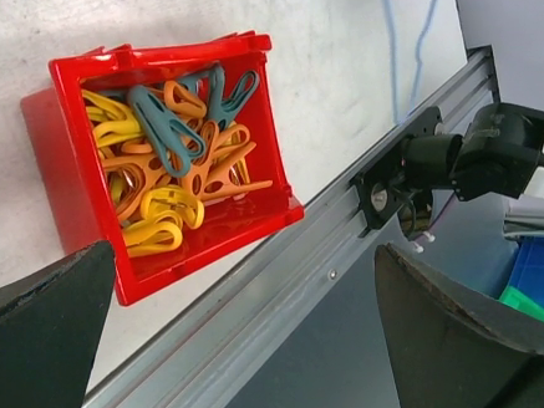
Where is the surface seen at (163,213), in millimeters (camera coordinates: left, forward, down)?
(62, 278, 5)

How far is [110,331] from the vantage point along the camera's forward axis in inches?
12.35

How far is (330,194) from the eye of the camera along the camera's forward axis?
1.571 ft

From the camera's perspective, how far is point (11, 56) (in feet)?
0.872

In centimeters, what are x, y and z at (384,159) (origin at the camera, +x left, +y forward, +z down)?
(-12.0, 52.6, -4.7)

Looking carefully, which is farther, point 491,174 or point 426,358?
point 491,174

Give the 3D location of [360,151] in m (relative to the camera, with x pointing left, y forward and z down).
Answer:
(-0.092, 0.511, -0.055)

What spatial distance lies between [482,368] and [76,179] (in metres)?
0.221

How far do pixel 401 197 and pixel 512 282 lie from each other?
378 mm

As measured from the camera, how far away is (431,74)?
61.9cm

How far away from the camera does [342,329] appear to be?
19.63 inches

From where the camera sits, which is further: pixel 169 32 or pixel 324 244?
pixel 324 244

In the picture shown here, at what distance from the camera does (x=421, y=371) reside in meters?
0.107

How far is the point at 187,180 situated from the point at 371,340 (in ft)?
1.053

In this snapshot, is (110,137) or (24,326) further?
(110,137)

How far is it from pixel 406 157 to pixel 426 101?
0.113m

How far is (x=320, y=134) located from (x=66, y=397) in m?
0.378

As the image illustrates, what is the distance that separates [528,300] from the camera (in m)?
0.752

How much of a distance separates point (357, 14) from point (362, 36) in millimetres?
23

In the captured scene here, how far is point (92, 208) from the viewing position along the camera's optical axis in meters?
0.224

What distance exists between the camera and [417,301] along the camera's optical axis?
10.9cm

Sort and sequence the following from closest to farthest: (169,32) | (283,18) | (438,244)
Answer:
(169,32) < (283,18) < (438,244)

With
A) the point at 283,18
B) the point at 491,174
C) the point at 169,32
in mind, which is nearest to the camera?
the point at 169,32
